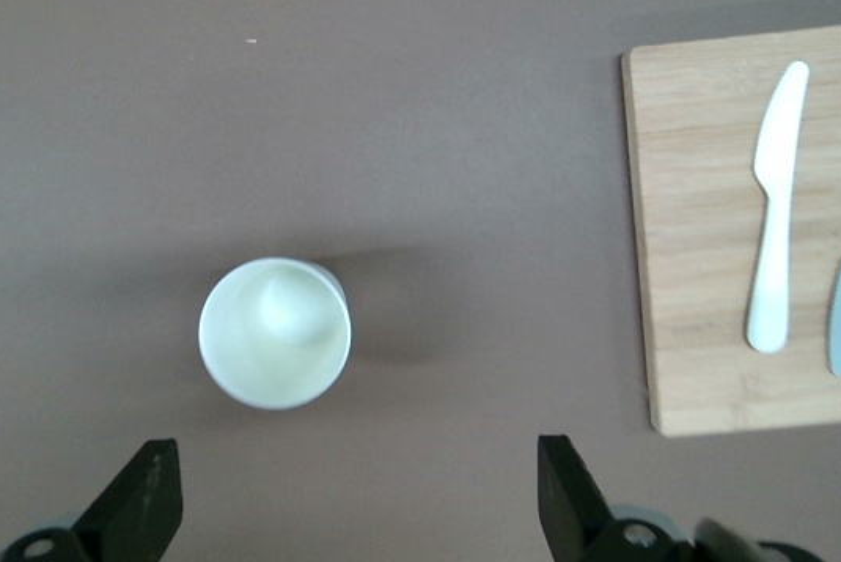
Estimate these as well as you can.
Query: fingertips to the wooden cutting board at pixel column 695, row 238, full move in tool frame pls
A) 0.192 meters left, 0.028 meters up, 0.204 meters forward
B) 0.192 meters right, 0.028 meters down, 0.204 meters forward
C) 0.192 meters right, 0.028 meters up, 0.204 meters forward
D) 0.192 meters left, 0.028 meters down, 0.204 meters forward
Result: C
